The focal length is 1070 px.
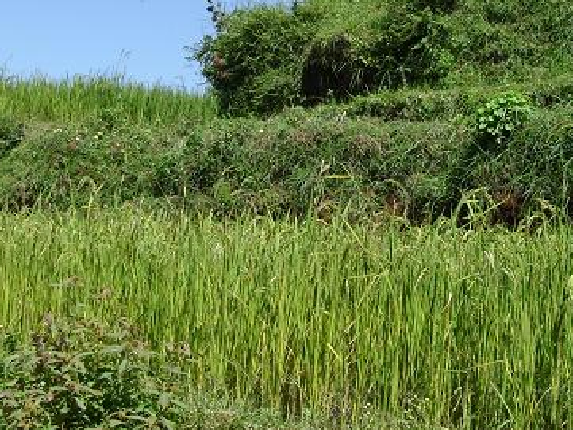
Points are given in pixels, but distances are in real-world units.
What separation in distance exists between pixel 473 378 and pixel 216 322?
1.44m

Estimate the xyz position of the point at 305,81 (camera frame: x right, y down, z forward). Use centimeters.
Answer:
(26, -179, 1425)

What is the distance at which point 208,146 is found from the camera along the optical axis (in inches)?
440

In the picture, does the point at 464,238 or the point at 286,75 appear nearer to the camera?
the point at 464,238

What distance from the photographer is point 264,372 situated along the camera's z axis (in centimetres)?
520

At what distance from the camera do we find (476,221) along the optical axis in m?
6.55

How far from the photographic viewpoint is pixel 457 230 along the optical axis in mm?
5843

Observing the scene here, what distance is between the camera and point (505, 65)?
12.5 metres

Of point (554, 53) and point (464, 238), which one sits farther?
point (554, 53)

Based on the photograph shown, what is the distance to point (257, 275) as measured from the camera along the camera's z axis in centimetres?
553

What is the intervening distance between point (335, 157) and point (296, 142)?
0.55 meters

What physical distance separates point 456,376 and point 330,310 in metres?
0.72

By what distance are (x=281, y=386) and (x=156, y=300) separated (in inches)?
37.4

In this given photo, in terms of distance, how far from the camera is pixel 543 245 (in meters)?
5.10

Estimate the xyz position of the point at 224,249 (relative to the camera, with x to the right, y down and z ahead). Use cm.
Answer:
(-35, 19, 607)

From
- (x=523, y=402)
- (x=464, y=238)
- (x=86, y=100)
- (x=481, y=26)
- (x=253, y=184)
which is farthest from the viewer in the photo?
(x=86, y=100)

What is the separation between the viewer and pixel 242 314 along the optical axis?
5.34 metres

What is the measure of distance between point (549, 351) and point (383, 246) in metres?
1.34

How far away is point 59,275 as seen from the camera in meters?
6.54

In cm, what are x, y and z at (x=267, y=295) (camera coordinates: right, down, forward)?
(-9, 40, 532)

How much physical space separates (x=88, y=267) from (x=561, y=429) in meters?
3.22

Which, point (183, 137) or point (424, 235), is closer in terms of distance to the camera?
point (424, 235)

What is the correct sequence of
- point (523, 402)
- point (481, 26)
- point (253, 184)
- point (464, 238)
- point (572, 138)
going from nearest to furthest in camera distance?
1. point (523, 402)
2. point (464, 238)
3. point (572, 138)
4. point (253, 184)
5. point (481, 26)
